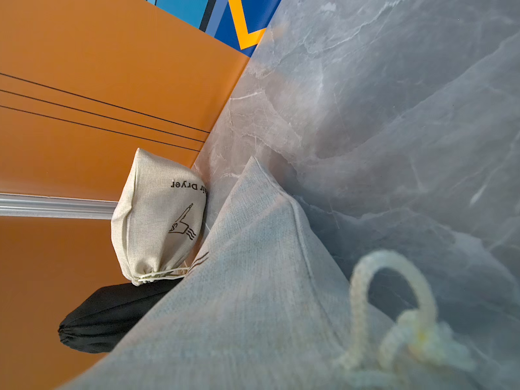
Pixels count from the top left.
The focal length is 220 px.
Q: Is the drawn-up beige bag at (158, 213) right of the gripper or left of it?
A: Left, that's it.
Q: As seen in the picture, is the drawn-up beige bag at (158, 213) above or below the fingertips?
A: In the picture, the drawn-up beige bag at (158, 213) is above the fingertips.
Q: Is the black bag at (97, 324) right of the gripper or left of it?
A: Left, that's it.
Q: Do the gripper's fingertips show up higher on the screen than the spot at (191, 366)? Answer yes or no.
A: Yes.
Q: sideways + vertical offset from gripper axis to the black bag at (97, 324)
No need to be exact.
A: The gripper should go 26 cm left and 24 cm down.
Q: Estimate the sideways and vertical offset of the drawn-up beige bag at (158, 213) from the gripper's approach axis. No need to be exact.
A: Move 18 cm left and 11 cm down.
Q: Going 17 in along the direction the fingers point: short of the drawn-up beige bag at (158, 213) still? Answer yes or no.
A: No.
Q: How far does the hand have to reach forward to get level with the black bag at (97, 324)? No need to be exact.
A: That'd be 15 cm.
